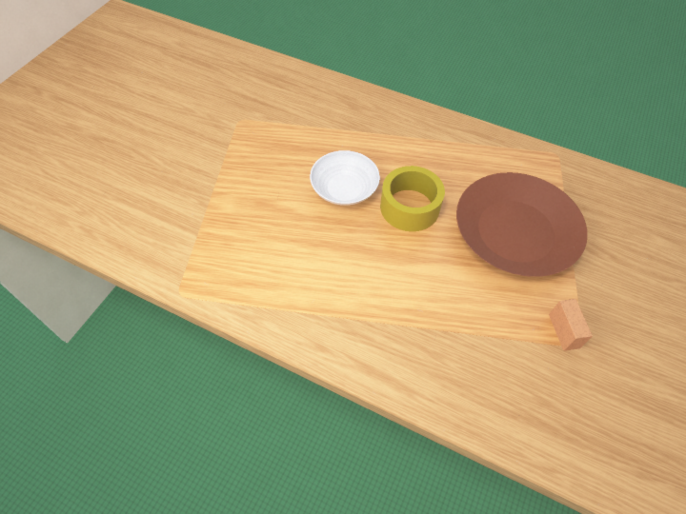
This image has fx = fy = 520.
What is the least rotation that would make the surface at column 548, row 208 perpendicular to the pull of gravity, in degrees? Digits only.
31
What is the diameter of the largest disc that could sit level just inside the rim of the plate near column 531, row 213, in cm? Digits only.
20
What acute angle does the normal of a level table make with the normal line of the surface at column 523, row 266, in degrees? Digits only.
30
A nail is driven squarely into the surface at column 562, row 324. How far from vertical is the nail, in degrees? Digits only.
90
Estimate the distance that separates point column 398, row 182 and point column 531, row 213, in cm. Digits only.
23
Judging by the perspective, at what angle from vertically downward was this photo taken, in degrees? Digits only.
33
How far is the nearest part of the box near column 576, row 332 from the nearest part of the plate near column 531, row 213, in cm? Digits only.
5
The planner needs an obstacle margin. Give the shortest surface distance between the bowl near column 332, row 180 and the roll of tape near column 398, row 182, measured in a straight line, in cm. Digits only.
1
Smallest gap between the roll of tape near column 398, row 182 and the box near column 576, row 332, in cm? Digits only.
23
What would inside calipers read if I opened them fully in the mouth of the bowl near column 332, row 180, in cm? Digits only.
11
